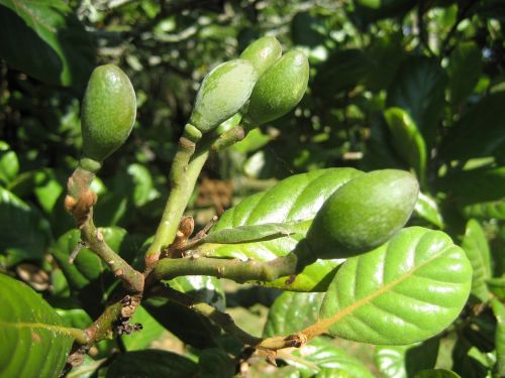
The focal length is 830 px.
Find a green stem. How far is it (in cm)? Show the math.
Pixel: (227, 268)
Endpoints: (154, 269), (297, 268)
Apparent size = sqrt((297 - 154)**2 + (269 - 268)**2) = 143 px
Actual size ~ 3.3 cm
Depth = focal length * actual size / apparent size = 830 * 3.3 / 143 = 19.2 cm
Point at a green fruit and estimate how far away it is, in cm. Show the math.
Pixel: (363, 214)
Endpoints: (310, 248), (415, 179)
Apparent size = sqrt((415 - 310)**2 + (248 - 179)**2) = 126 px
Actual size ~ 2.7 cm
Depth = focal length * actual size / apparent size = 830 * 2.7 / 126 = 17.8 cm
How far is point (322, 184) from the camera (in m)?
0.250
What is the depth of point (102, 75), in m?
0.190
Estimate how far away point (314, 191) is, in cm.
25.0
